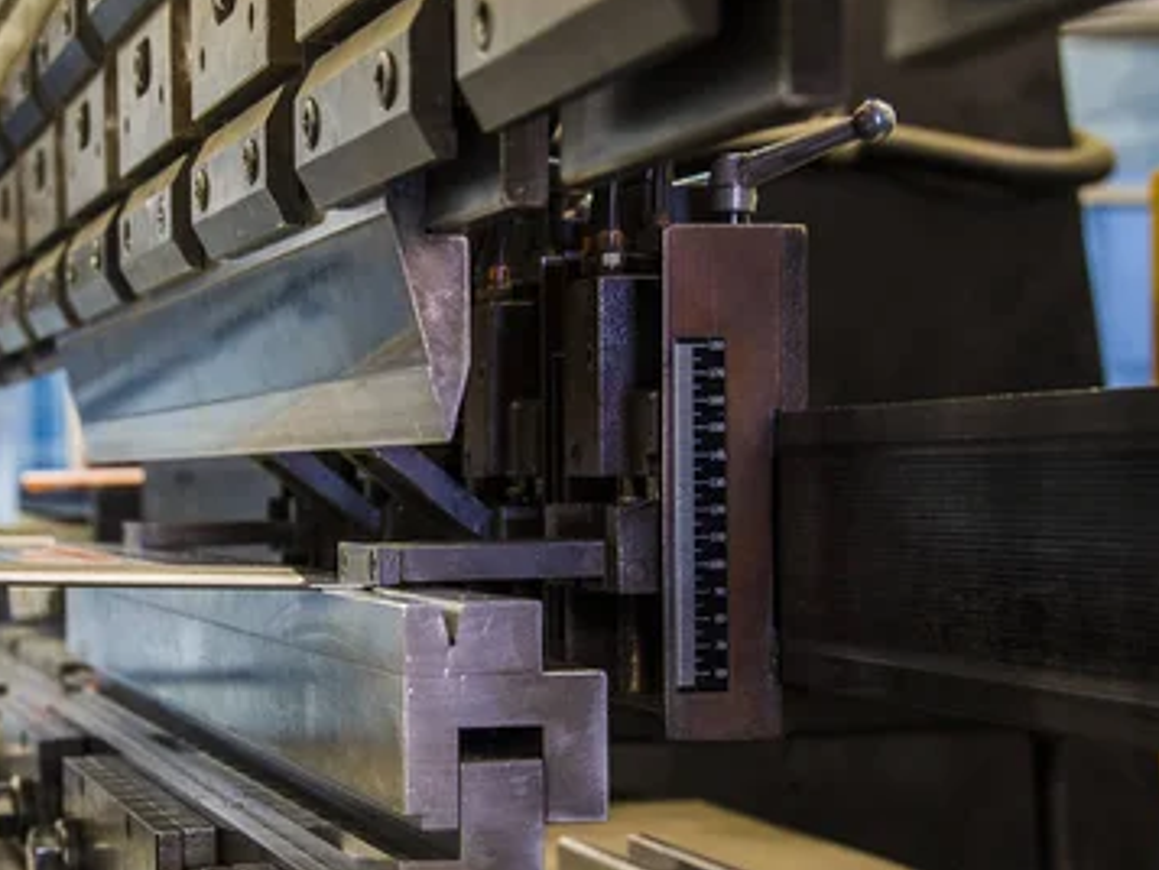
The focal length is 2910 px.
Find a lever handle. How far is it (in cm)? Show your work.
Position in the image: (790, 157)
Edges: (709, 196), (891, 108)
Size in the image = √((891 - 709)² + (196 - 108)²) = 202 px
Actual size ≈ 7.3 cm
Depth = focal length × actual size / size in the image = 2910 × 7.3 / 202 = 105.2 cm
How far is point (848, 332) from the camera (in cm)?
140.3
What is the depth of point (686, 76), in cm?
79.0
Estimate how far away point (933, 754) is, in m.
1.39
